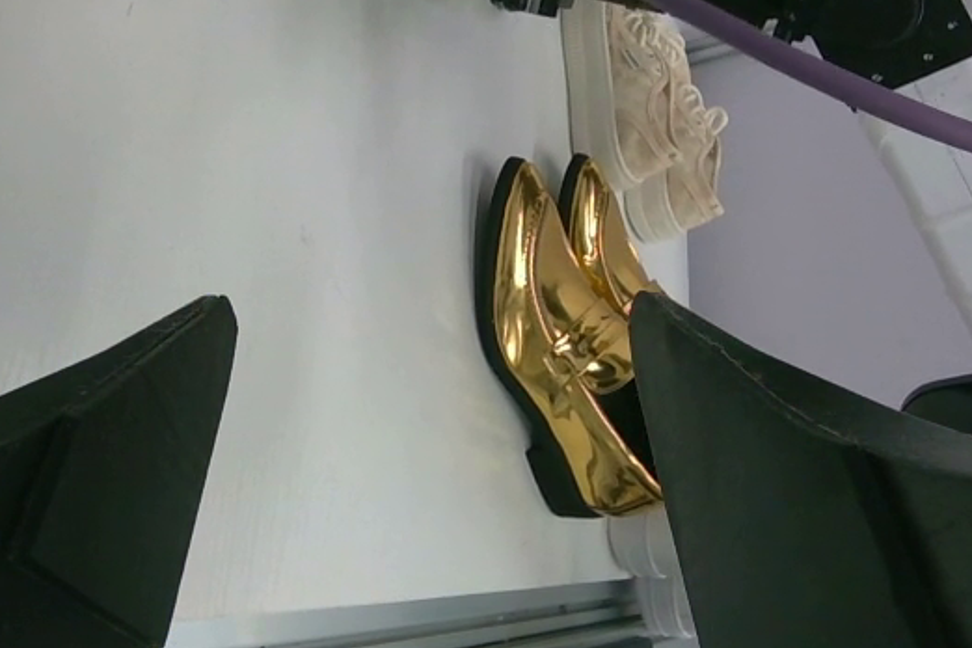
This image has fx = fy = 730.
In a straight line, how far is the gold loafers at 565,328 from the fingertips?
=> 40.3 cm
